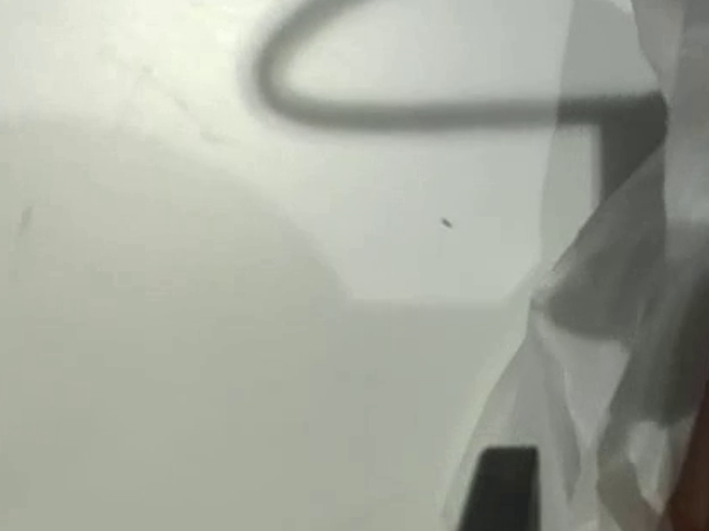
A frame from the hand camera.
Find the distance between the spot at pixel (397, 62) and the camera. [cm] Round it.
about 25cm

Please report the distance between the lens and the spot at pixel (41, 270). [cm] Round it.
about 27cm

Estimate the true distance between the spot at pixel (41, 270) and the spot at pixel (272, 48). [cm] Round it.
about 7cm

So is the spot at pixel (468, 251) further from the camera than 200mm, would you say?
yes

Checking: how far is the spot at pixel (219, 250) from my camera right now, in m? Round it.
about 0.26m

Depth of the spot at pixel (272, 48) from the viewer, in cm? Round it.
about 25cm

